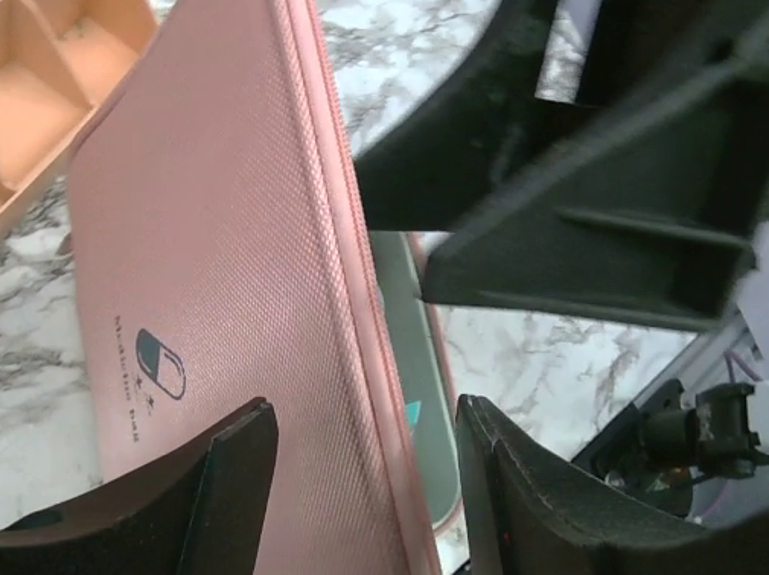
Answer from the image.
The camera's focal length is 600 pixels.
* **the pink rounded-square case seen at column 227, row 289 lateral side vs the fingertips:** left
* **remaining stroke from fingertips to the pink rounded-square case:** 52 millimetres
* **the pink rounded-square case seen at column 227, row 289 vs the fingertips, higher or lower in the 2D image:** higher
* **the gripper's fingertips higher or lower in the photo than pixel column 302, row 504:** higher
